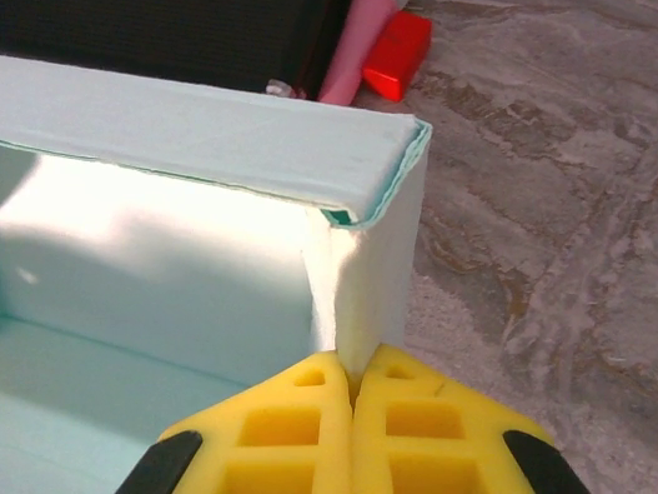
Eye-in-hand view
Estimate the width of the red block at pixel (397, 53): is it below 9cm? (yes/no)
yes

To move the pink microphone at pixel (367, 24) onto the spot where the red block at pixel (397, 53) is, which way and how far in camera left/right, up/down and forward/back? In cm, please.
2.2cm right, 2.5cm down, 0.9cm back

